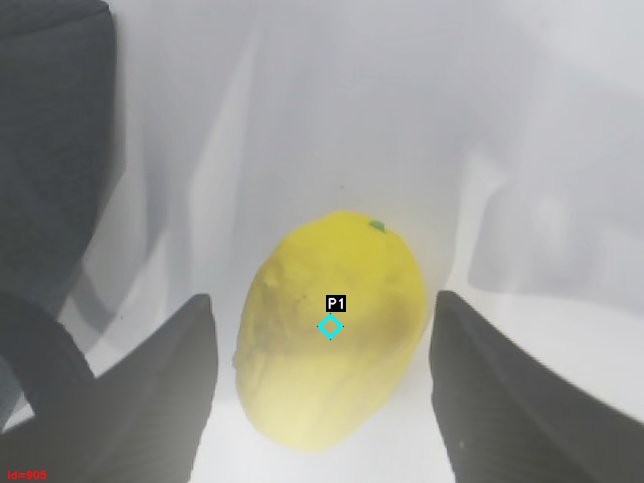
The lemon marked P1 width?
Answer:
~4.9 centimetres.
